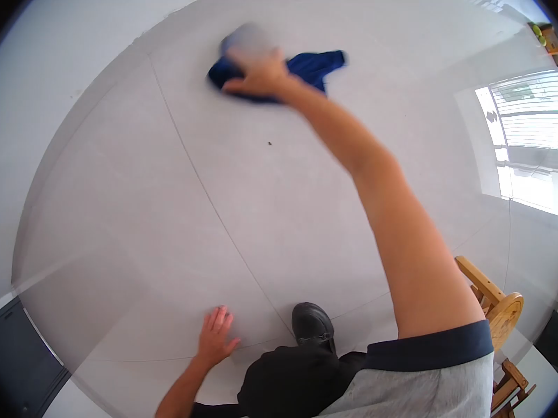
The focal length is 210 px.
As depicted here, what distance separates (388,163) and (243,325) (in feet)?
1.532

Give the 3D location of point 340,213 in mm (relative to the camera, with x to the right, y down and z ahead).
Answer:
(122, 8, 416)

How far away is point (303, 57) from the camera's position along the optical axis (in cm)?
33.0

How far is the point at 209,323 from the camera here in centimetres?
42.8

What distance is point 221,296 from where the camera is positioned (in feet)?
1.498

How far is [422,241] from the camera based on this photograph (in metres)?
0.149

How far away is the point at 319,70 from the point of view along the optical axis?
1.093 ft

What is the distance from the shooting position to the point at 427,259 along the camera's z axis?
0.455 ft

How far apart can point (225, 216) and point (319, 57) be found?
367 millimetres

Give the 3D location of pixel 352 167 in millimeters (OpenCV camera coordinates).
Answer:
(88, -50, 243)

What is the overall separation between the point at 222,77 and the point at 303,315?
1.663 feet

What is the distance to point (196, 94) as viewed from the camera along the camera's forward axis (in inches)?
14.45

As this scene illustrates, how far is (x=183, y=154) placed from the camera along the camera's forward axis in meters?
0.396

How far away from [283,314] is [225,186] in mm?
316

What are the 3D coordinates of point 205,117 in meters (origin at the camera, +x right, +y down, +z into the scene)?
(-0.146, -0.181, 0.378)

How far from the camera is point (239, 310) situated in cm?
45.7

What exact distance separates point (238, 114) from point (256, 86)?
0.083m
